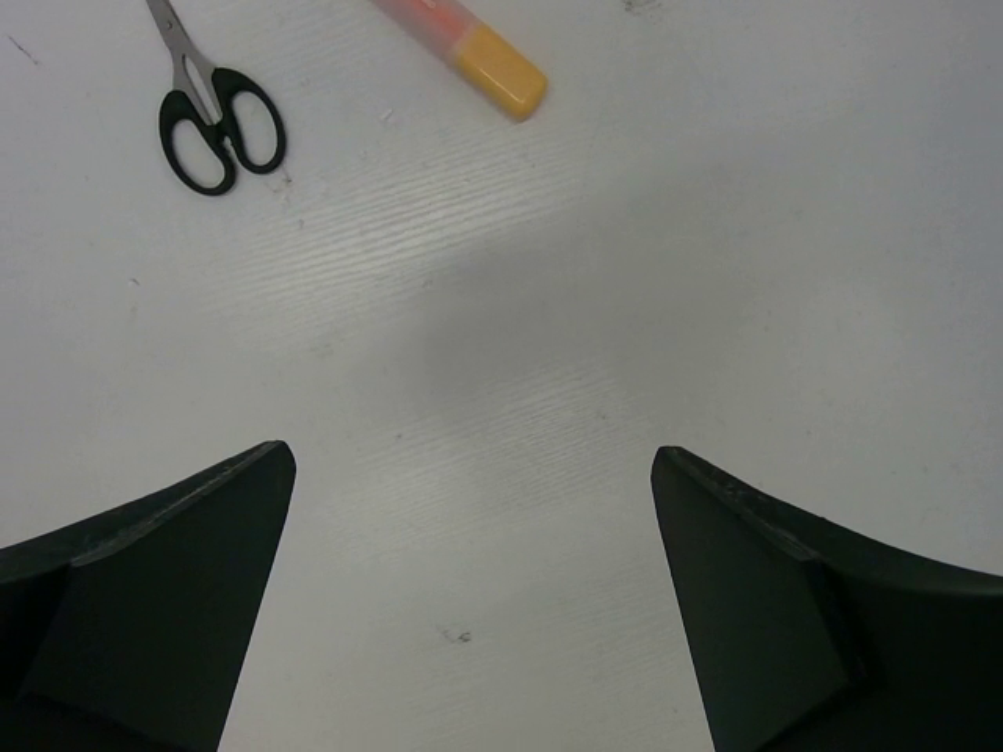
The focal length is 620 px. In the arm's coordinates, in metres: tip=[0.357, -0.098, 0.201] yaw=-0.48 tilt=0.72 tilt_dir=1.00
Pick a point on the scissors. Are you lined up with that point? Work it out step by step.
Scissors: at (198, 86)
Going straight down, the gripper lands at: (462, 359)
Gap right in the image: about -0.128 m
Gap up in the image: about 0.135 m
Image right, in the arm's axes = (cos(yaw), sin(yaw)) = (cos(-0.48), sin(-0.48)) = (0.887, -0.462)
Image up, in the arm's axes = (-sin(yaw), cos(yaw)) = (0.462, 0.887)
Move = gap right * image right + gap up * image up = -0.128 * (0.887, -0.462) + 0.135 * (0.462, 0.887) = (-0.051, 0.179) m
Target = tip + move = (0.357, -0.098) + (-0.051, 0.179) = (0.306, 0.081) m
Length of the move = sqrt((-0.051)^2 + 0.179^2) = 0.186 m
Lined up (within 0.02 m)? 0.186 >= 0.02, so no
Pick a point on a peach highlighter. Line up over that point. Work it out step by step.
Peach highlighter: at (478, 60)
Going straight down, the gripper lands at: (462, 359)
Gap right in the image: about 0.009 m
Gap up in the image: about 0.143 m
Image right, in the arm's axes = (cos(yaw), sin(yaw)) = (cos(-0.48), sin(-0.48)) = (0.887, -0.462)
Image up, in the arm's axes = (-sin(yaw), cos(yaw)) = (0.462, 0.887)
Move = gap right * image right + gap up * image up = 0.009 * (0.887, -0.462) + 0.143 * (0.462, 0.887) = (0.074, 0.123) m
Target = tip + move = (0.357, -0.098) + (0.074, 0.123) = (0.431, 0.025) m
Length of the move = sqrt(0.074^2 + 0.123^2) = 0.144 m
Lined up already (within 0.02 m)? 0.144 >= 0.02, so no
